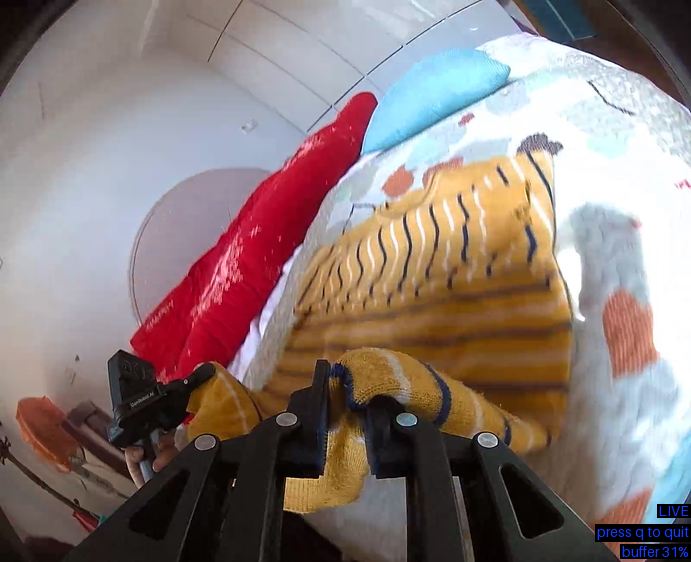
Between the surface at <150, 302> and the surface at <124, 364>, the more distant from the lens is the surface at <150, 302>.
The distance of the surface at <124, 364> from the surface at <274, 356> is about 27.9 centimeters.
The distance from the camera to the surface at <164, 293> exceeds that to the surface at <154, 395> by 103.8 centimeters.
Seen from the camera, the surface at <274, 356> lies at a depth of 48.2 centimeters.
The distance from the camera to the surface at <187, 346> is 63.4 centimeters.
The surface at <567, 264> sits 15.3 centimeters from the camera.
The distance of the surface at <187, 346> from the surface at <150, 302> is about 85.1 centimeters.
